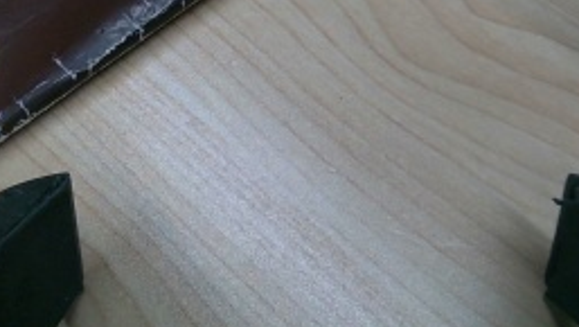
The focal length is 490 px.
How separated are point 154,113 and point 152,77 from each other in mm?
11

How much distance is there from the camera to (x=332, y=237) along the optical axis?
10.3 centimetres

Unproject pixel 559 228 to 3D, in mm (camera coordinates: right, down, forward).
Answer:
(44, 11, 81)

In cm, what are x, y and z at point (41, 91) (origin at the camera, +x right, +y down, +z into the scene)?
(-5.7, -1.7, 10.9)

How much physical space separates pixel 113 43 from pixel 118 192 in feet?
0.12

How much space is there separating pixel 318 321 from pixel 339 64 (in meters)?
0.06

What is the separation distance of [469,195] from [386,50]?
1.65 inches

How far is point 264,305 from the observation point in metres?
0.10

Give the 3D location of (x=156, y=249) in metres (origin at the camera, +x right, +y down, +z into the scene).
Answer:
(-0.028, 0.018, 0.101)

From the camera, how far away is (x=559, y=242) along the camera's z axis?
0.08m

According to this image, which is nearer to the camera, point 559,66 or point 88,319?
point 88,319

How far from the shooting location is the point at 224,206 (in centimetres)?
10.5

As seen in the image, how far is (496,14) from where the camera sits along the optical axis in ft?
0.43

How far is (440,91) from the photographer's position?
0.12 meters

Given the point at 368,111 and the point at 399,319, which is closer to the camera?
the point at 399,319

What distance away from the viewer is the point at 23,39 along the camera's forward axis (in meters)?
0.12

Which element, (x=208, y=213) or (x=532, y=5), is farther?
(x=532, y=5)

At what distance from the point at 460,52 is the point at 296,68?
42 mm

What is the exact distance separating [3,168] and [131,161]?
0.096 ft

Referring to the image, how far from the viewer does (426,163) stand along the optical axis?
0.11 meters

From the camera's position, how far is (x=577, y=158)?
11.3 cm
